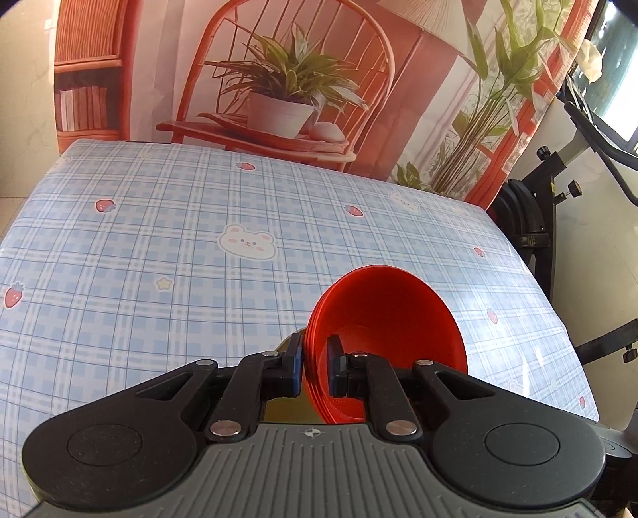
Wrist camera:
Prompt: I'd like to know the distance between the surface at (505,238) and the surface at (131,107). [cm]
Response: Approx. 89 centimeters

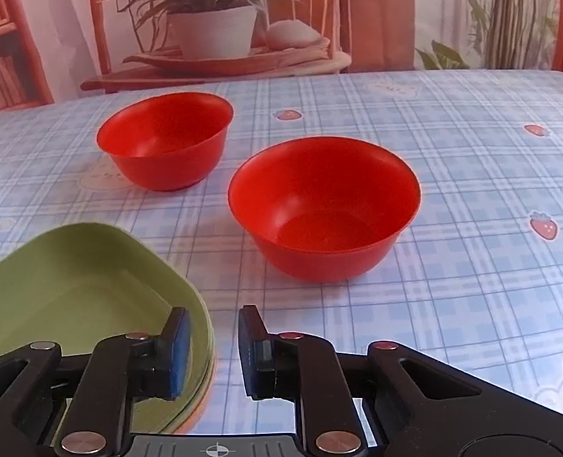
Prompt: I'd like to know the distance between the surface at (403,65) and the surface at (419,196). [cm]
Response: Approx. 54 centimeters

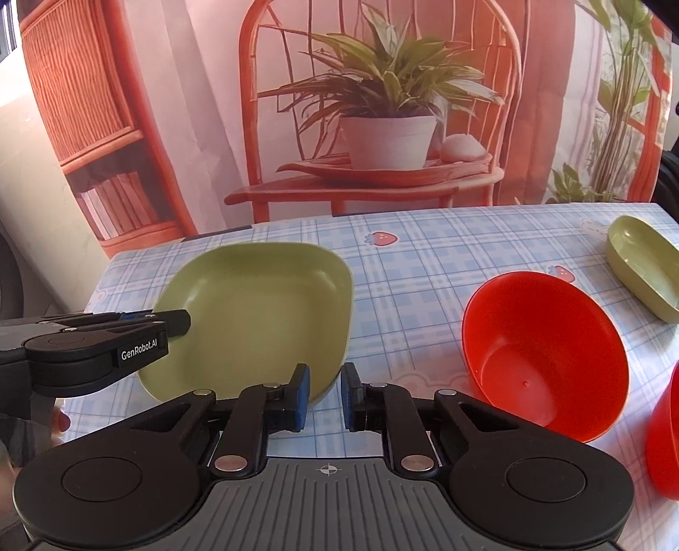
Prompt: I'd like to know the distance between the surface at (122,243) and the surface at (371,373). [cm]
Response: Approx. 50 centimeters

